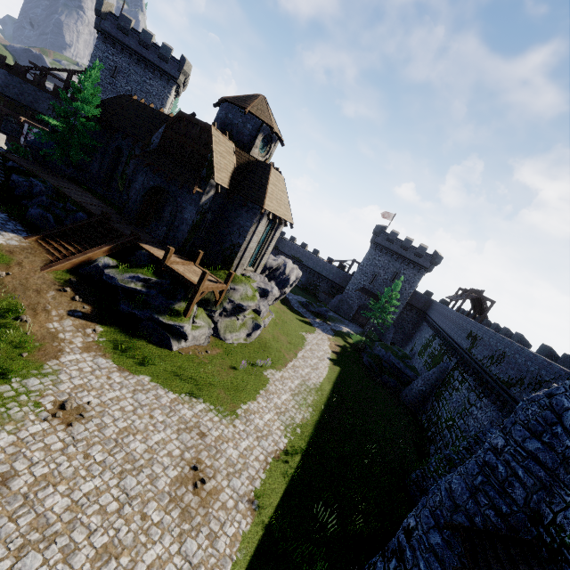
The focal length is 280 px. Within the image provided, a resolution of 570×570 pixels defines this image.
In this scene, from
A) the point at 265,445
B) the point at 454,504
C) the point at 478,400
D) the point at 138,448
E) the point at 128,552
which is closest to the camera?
the point at 128,552

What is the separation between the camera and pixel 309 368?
24359 millimetres

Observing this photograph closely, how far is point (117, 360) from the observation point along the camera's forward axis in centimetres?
1409

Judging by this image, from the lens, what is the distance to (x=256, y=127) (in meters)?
22.8

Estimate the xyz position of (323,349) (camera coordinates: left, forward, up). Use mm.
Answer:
(-4140, 30453, -6900)

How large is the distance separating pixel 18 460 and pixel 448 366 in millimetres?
30100

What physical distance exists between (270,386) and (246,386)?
1969mm

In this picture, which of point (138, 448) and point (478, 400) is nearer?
point (138, 448)

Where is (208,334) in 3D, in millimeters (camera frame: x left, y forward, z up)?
(5114, 19141, -3320)

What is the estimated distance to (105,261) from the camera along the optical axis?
54.8 feet

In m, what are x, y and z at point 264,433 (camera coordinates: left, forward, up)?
(1.02, 14.57, -7.58)

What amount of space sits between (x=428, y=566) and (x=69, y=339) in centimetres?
1660

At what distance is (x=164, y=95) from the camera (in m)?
40.8

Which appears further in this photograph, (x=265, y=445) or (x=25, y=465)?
(x=265, y=445)

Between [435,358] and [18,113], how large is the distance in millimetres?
60652

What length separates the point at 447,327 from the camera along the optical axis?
1292 inches

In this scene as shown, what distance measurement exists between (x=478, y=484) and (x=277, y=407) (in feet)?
35.0

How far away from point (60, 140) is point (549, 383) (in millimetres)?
37143

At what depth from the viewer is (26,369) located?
1126 centimetres

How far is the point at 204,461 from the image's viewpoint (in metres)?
11.4

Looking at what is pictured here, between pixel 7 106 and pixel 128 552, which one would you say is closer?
pixel 128 552

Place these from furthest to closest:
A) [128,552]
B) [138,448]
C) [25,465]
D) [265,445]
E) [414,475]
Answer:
[414,475] > [265,445] > [138,448] > [25,465] > [128,552]

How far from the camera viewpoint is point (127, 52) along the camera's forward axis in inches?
1487
